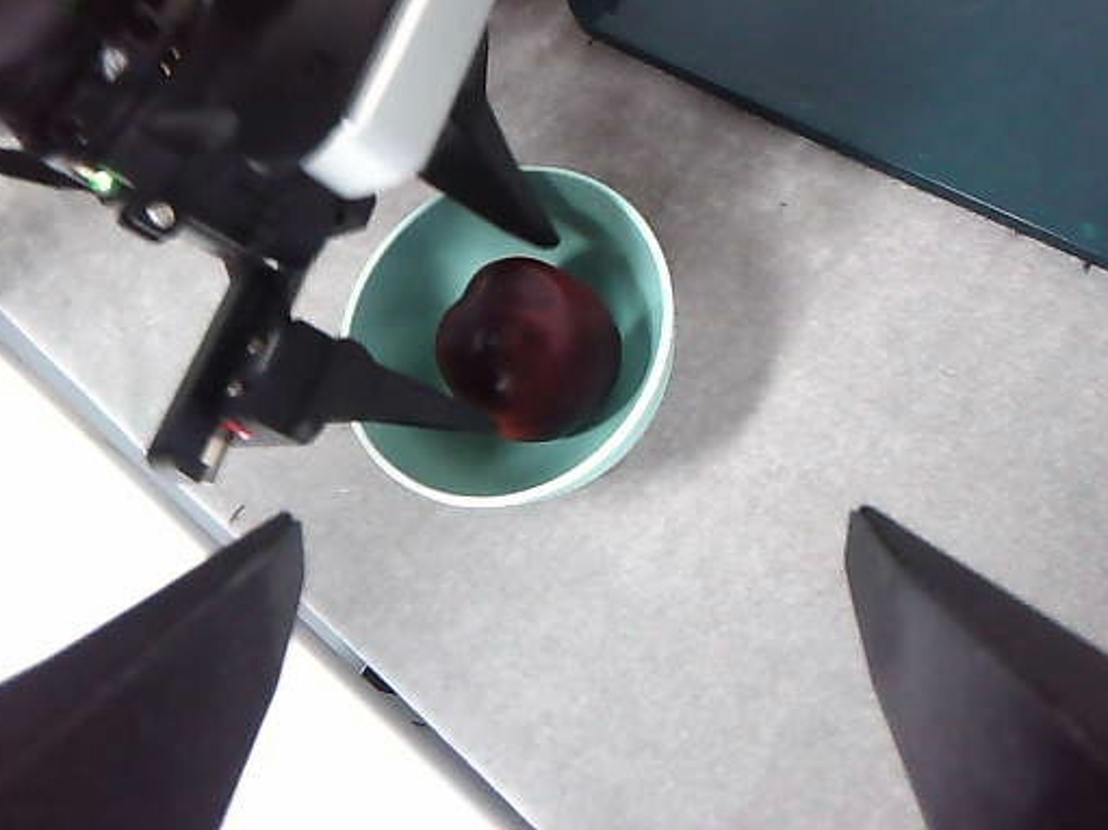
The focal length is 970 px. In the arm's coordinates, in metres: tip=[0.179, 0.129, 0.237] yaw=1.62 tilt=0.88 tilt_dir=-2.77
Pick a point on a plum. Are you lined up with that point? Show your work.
Plum: at (530, 336)
Where the gripper would land if lowered straight down: (820, 682)
Offset right in the image ≈ -0.070 m
Offset up in the image ≈ 0.098 m
Image right, in the arm's axes = (cos(yaw), sin(yaw)) = (cos(1.62), sin(1.62)) = (-0.049, 0.999)
Image up, in the arm's axes = (-sin(yaw), cos(yaw)) = (-0.999, -0.049)
Move = offset right × image right + offset up × image up = -0.070 × (-0.049, 0.999) + 0.098 × (-0.999, -0.049) = (-0.094, -0.075) m
Goal = tip + move = (0.179, 0.129) + (-0.094, -0.075) = (0.085, 0.054) m
Distance to move = √((-0.094)² + (-0.075)²) = 0.120 m
Lined up (within 0.02 m)? 0.120 ≥ 0.02, so no
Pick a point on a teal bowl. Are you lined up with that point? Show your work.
Teal bowl: at (419, 271)
Where the gripper would land if lowered straight down: (820, 682)
Offset right in the image ≈ -0.120 m
Offset up in the image ≈ 0.137 m
Image right, in the arm's axes = (cos(yaw), sin(yaw)) = (cos(1.62), sin(1.62)) = (-0.049, 0.999)
Image up, in the arm's axes = (-sin(yaw), cos(yaw)) = (-0.999, -0.049)
Move = offset right × image right + offset up × image up = -0.120 × (-0.049, 0.999) + 0.137 × (-0.999, -0.049) = (-0.131, -0.127) m
Goal = tip + move = (0.179, 0.129) + (-0.131, -0.127) = (0.048, 0.002) m
Distance to move = √((-0.131)² + (-0.127)²) = 0.182 m
Lined up (within 0.02 m)? 0.182 ≥ 0.02, so no
